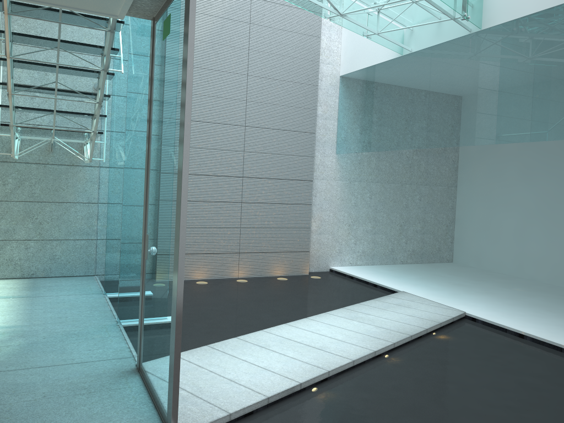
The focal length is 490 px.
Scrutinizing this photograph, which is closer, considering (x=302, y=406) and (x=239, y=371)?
(x=302, y=406)

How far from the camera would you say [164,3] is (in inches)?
100

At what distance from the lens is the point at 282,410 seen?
2564 mm

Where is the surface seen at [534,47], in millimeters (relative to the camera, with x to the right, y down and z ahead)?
(2095, -1219, 4049)

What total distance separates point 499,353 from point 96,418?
9.36 ft

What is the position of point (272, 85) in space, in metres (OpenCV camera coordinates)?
(-0.12, -1.36, 6.09)

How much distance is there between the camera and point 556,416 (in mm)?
2643

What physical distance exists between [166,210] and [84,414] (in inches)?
40.4

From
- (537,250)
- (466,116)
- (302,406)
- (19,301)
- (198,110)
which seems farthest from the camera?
(537,250)

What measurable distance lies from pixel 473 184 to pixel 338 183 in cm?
225

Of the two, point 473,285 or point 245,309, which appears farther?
point 473,285

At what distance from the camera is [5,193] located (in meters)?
5.02

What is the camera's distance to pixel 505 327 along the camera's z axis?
13.8 feet

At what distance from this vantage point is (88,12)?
2616 mm

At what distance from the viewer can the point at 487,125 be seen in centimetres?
445

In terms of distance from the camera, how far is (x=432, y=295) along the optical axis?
527 centimetres

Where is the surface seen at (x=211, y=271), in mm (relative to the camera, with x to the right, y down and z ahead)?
(-840, 918, 5842)

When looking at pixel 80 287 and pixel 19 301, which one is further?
pixel 80 287

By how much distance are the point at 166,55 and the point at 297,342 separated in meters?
2.15

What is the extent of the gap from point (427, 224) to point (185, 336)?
4914 millimetres

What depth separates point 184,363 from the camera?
2981 mm

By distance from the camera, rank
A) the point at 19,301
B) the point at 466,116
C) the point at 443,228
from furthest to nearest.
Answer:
the point at 443,228 → the point at 466,116 → the point at 19,301

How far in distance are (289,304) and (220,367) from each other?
6.33 feet
